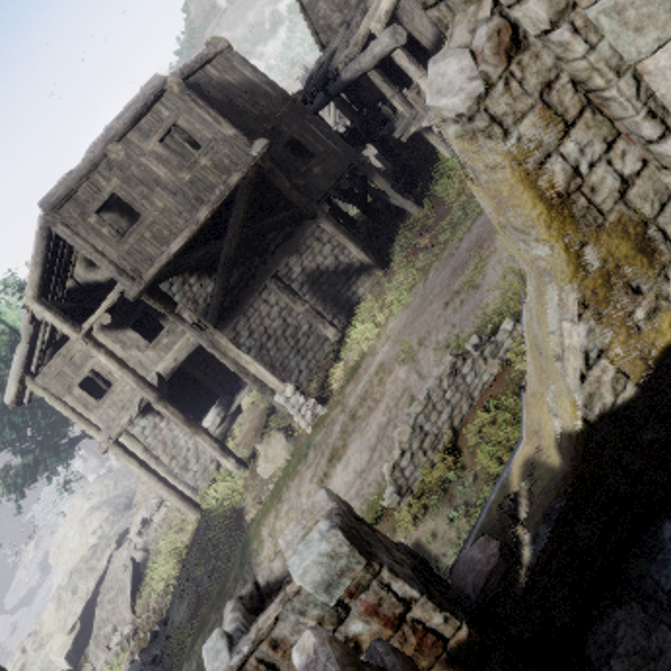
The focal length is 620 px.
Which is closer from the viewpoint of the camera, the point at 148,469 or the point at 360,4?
the point at 360,4

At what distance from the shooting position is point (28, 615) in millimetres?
52456

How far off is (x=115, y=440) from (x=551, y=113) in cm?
1883

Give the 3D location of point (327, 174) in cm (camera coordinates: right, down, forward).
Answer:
(-23, -506, 1866)

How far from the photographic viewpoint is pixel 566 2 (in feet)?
15.6

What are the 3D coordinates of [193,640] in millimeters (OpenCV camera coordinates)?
(-3404, 7091, 16415)

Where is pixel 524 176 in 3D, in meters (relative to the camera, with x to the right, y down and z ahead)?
(1.64, -1.40, 5.24)

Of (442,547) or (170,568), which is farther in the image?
(170,568)

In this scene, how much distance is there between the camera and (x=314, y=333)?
63.2 feet

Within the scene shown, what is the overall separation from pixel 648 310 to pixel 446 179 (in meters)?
12.9

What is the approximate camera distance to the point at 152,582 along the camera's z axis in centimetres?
2334

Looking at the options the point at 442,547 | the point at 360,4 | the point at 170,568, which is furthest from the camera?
the point at 170,568

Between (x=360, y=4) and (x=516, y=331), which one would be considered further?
(x=360, y=4)

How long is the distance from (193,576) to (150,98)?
1374cm

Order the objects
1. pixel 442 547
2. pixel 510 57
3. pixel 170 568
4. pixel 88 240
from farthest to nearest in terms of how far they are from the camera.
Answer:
pixel 170 568 > pixel 88 240 > pixel 442 547 > pixel 510 57

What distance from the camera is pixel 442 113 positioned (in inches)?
208

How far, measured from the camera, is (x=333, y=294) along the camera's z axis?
19.2m

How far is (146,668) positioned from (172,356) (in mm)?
8492

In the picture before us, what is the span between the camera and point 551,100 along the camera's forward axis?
206 inches

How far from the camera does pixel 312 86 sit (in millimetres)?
23570

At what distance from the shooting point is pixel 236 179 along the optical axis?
51.2ft

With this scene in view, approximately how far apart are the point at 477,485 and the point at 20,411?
25058mm

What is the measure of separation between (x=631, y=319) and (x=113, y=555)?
28.8m
